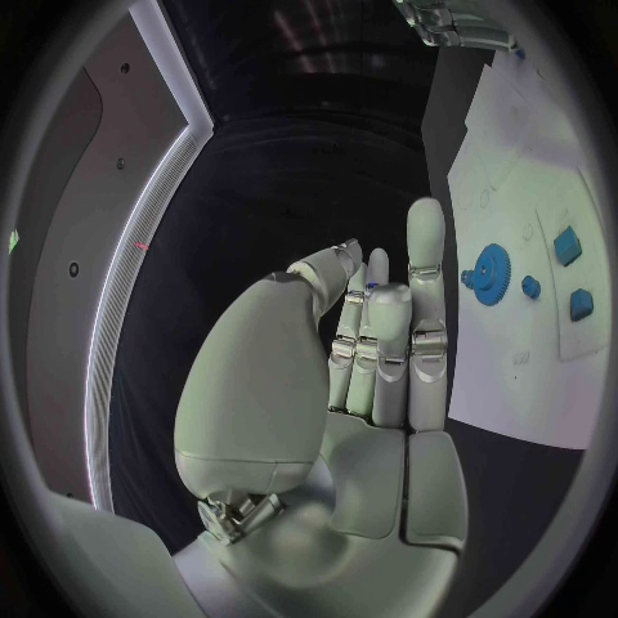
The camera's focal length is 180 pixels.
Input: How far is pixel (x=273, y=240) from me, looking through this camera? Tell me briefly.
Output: Estimated at 71.8 centimeters.
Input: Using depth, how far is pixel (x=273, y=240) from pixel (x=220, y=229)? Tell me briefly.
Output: Best guess: 30.7 centimeters.
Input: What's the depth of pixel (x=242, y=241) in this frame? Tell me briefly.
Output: Roughly 74.1 centimeters.
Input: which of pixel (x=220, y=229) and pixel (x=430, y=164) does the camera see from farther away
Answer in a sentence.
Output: I think pixel (x=220, y=229).
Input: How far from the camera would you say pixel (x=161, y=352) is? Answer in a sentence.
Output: It's 70.1 centimeters away.
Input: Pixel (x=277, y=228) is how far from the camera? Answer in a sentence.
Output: The depth is 72.6 centimeters.
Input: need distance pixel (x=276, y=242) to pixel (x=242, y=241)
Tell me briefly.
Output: Estimated: 16.7 centimeters.
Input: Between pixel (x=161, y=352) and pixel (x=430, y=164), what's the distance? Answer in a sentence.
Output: I get 129.2 centimeters.
